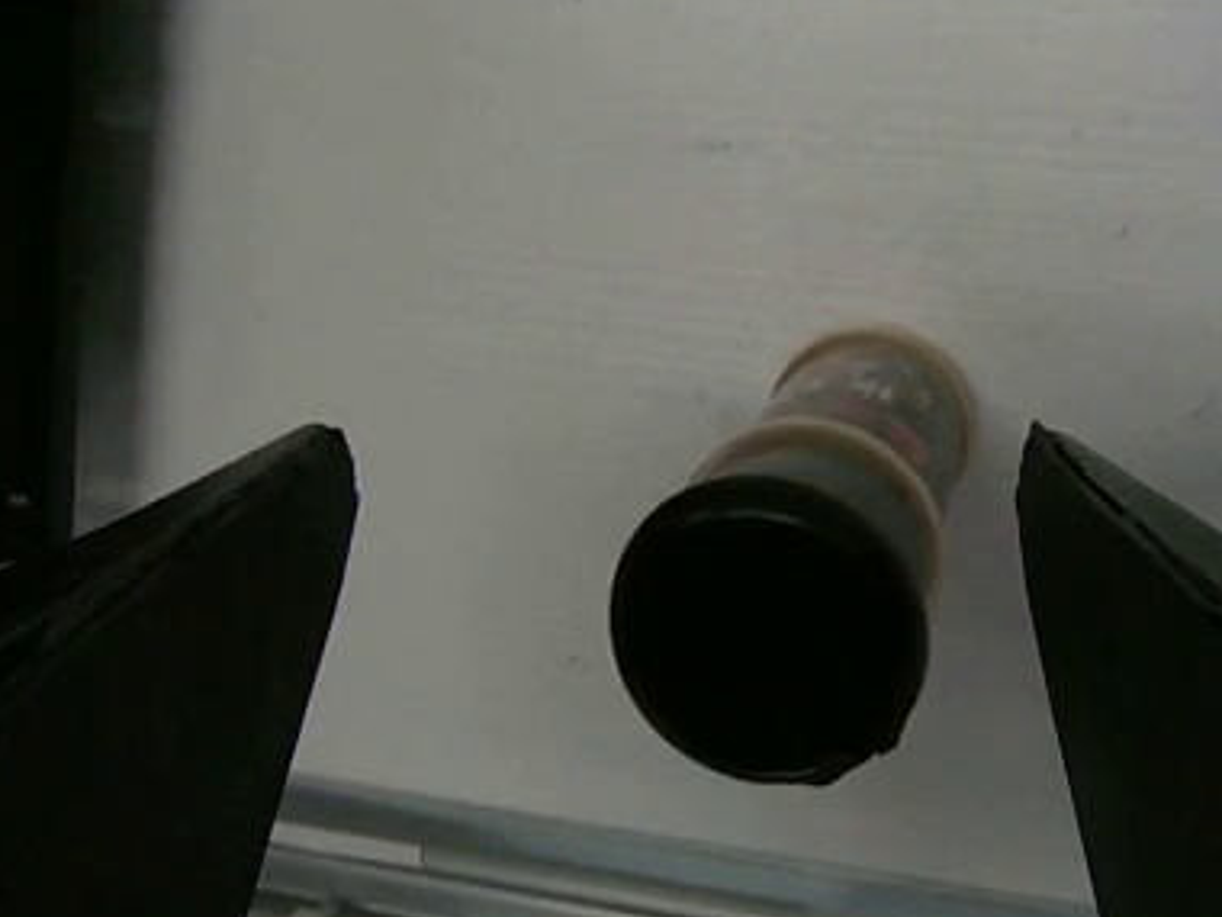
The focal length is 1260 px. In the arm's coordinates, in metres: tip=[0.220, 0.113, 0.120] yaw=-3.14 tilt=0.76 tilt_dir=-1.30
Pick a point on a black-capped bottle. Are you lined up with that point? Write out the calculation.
Black-capped bottle: pixel (773, 619)
Going straight down, the gripper lands at: (839, 317)
Offset right in the image: about 0.010 m, after correcting for the viewing angle (in raw pixels, the point is left of the landing spot)
Offset up in the image: about -0.021 m
Image right, in the arm's axes = (cos(yaw), sin(yaw)) = (cos(-3.14), sin(-3.14)) = (-1.000, -0.002)
Image up, in the arm's axes = (-sin(yaw), cos(yaw)) = (0.002, -1.000)
Move = offset right * image right + offset up * image up = 0.010 * (-1.000, -0.002) + (-0.021) * (0.002, -1.000) = (-0.010, 0.021) m
Goal = tip + move = (0.220, 0.113) + (-0.010, 0.021) = (0.210, 0.134) m
Length of the move = sqrt((-0.010)^2 + 0.021^2) = 0.023 m
Lined up (within 0.02 m)? 0.023 >= 0.02, so no
